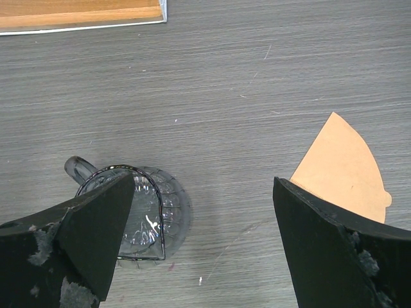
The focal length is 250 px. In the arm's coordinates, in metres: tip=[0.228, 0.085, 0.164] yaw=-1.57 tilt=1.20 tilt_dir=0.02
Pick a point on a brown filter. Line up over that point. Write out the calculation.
Brown filter: at (343, 170)
Going straight down, the gripper lands at: (211, 210)
Offset right in the picture ≈ 0.162 m
Offset up in the picture ≈ 0.048 m
Picture right, in the arm's axes = (cos(yaw), sin(yaw)) = (cos(-1.57), sin(-1.57)) = (0.001, -1.000)
Picture up, in the arm's axes = (-sin(yaw), cos(yaw)) = (1.000, 0.001)
Move = offset right × picture right + offset up × picture up = 0.162 × (0.001, -1.000) + 0.048 × (1.000, 0.001) = (0.048, -0.162) m
Target = tip + move = (0.228, 0.085) + (0.048, -0.162) = (0.276, -0.077) m
Distance to move = √(0.048² + (-0.162)²) = 0.169 m
Lined up before the move (within 0.02 m)? 0.169 ≥ 0.02, so no
